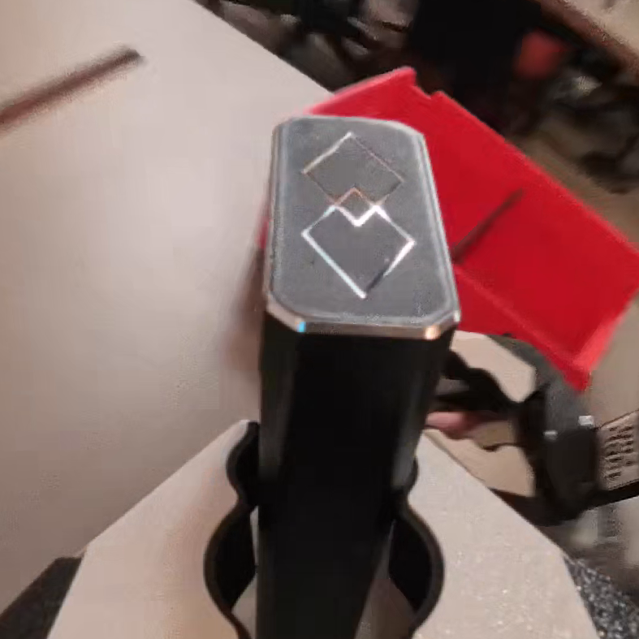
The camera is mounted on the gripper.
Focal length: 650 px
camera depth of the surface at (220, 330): 49 cm
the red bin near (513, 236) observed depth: 66 cm
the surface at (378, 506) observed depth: 10 cm
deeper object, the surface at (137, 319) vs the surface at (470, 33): The surface at (470, 33)
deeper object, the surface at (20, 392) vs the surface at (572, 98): The surface at (572, 98)
